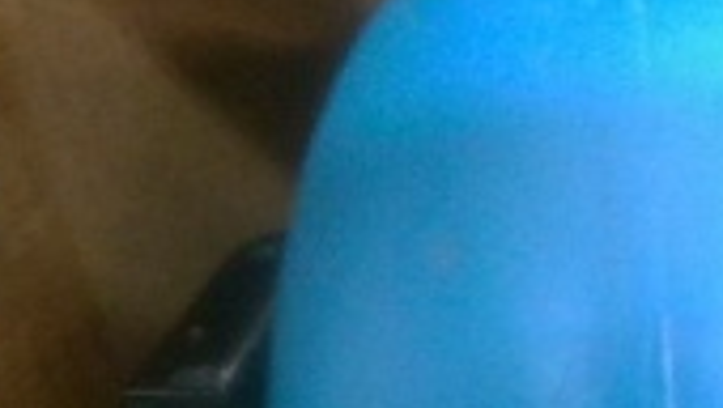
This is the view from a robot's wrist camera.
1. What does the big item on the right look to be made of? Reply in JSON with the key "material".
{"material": "plastic"}
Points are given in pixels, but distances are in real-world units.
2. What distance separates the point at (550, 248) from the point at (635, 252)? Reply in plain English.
About 0.6 cm, straight-line.
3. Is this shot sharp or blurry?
The shot is blurry, with soft edges and little fine detail.
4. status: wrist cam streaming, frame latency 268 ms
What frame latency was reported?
268 ms
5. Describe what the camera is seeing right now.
A blurry close-up of a smooth blue object with a curved edge filling the right side, with a dark glossy object partly behind it and a dim brown background.
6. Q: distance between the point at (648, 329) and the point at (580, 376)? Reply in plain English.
I'd say 0.6 cm.
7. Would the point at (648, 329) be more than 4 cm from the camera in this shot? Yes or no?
yes
